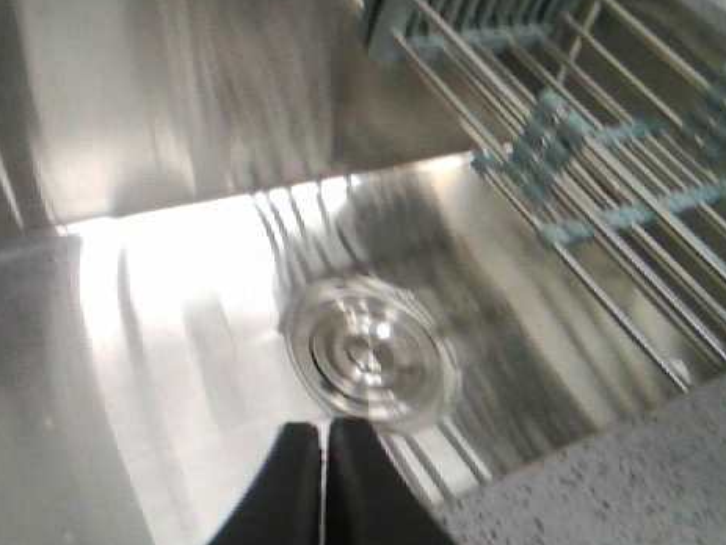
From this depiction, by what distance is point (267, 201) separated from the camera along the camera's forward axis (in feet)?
2.07

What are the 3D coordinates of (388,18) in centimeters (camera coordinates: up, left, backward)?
(18.3, -1.8, -55.9)

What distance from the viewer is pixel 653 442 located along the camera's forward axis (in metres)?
0.29

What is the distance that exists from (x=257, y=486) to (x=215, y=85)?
18.91 inches

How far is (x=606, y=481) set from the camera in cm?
27.6

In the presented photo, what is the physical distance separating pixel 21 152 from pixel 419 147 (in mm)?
339

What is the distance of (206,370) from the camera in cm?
50.8

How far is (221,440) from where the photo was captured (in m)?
0.48

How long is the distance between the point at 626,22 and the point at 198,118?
333mm

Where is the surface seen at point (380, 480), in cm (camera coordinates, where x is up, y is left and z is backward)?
(-2.6, -0.2, -9.5)

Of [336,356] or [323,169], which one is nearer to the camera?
[336,356]

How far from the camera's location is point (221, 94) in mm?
546

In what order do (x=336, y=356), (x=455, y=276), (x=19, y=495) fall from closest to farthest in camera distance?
(x=19, y=495)
(x=336, y=356)
(x=455, y=276)

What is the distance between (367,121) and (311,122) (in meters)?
0.05

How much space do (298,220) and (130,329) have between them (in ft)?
0.58

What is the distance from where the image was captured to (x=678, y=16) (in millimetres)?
619

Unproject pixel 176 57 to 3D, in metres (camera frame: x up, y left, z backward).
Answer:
(0.141, 0.122, -0.503)

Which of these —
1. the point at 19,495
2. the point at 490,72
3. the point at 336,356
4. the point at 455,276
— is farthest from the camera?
the point at 455,276

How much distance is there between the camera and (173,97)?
526mm

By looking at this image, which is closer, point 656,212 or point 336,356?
point 656,212

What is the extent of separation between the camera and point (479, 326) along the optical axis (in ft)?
2.02

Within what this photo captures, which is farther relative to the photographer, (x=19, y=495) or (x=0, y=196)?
(x=0, y=196)

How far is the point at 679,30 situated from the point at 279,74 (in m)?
0.31
